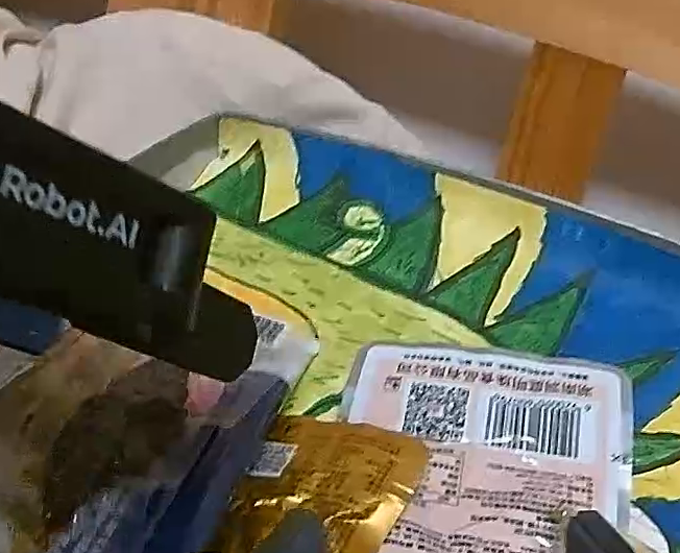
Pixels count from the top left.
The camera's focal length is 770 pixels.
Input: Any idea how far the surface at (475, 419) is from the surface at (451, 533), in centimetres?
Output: 4.8
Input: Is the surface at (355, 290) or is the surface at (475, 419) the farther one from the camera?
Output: surface at (355, 290)
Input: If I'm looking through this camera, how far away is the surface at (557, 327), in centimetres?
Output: 31.3
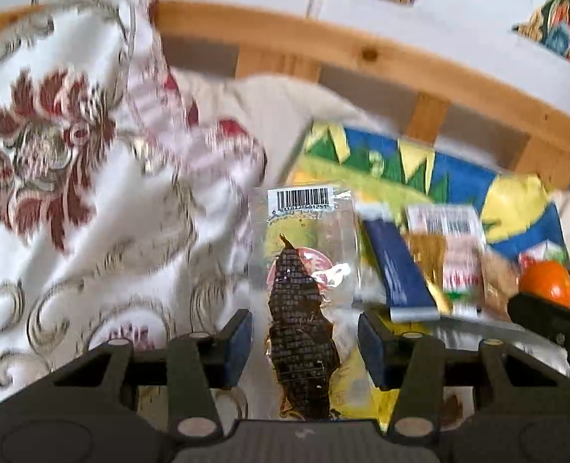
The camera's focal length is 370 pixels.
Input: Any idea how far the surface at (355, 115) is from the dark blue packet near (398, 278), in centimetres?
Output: 27.2
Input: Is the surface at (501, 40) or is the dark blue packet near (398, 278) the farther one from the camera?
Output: surface at (501, 40)
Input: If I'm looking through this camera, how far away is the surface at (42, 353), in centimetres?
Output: 19.9
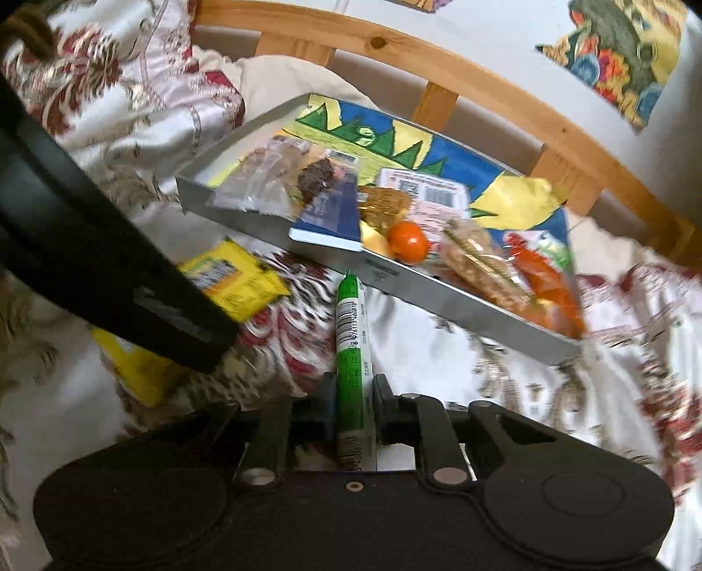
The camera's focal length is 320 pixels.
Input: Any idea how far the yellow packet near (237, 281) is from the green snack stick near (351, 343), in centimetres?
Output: 7.7
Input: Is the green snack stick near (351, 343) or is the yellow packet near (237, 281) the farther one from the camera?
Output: yellow packet
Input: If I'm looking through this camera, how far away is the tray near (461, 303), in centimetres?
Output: 22.0
